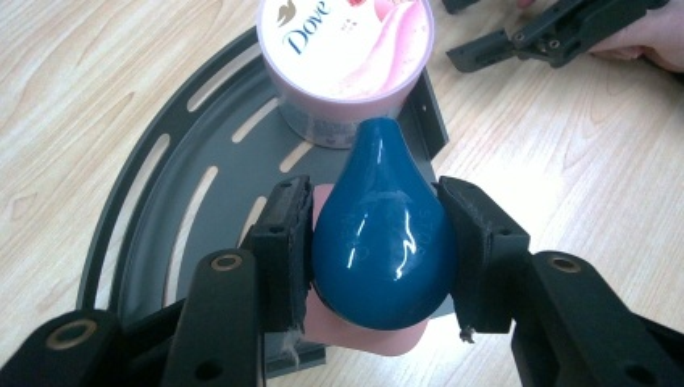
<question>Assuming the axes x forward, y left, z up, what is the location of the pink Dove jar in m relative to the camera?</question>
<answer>(0.185, -0.003, 0.078)</answer>
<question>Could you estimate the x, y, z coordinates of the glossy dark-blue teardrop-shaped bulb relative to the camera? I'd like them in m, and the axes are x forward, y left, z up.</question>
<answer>(0.086, -0.010, -0.016)</answer>
